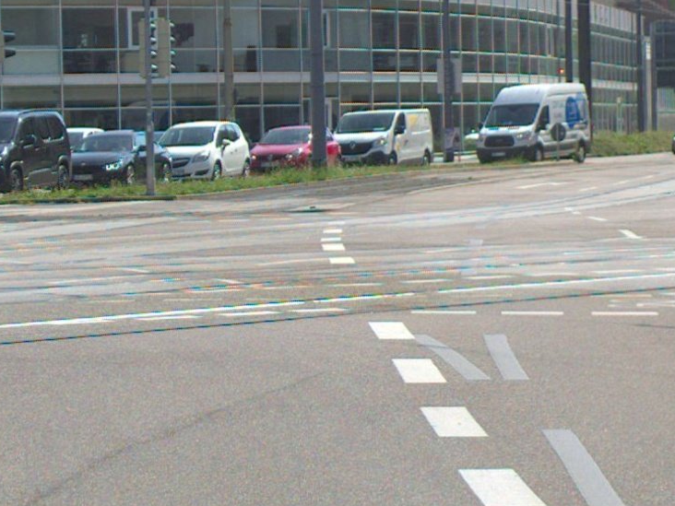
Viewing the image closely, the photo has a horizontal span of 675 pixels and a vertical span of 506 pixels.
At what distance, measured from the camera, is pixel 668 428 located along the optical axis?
54.1 ft

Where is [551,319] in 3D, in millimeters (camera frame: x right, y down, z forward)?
(1590, 487, 23565)

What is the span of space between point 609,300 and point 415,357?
206 inches

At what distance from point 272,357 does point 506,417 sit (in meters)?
3.62

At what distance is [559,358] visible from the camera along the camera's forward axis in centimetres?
2050

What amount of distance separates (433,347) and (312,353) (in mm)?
920

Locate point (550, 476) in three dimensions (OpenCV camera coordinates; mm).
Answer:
(962, 1006, 14350)

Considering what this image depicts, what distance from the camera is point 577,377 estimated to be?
1932 centimetres

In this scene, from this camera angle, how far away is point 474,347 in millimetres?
21089

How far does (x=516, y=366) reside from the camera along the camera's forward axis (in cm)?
2005

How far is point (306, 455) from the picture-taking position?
15.2 m

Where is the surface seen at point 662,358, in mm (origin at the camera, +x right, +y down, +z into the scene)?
(2083, 672, 20404)

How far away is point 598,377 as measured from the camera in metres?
19.3

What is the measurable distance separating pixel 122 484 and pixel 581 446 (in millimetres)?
2712

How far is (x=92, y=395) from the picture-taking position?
708 inches

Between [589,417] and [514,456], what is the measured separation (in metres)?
2.02

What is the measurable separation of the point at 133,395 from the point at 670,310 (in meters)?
7.46

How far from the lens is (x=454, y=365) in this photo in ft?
65.6
